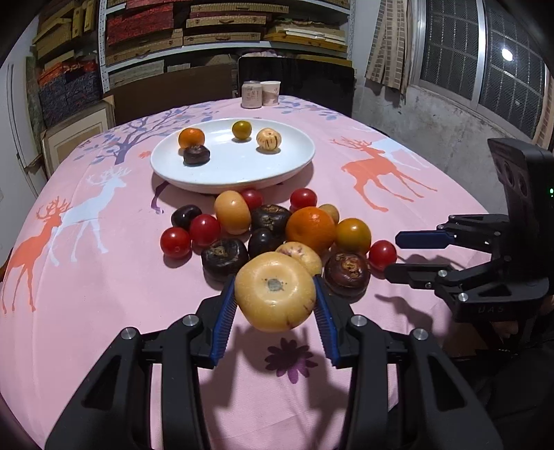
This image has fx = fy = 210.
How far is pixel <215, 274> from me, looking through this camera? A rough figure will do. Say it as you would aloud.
One hundred sixty-six millimetres.
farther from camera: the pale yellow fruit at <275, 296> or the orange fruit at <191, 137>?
The orange fruit.
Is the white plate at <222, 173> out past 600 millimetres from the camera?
No.
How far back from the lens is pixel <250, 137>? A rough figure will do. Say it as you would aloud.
Three hundred eighty-eight millimetres.
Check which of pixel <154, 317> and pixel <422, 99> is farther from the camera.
Pixel <422, 99>.
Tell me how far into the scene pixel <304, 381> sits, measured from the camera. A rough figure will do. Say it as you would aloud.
One hundred fourteen millimetres.
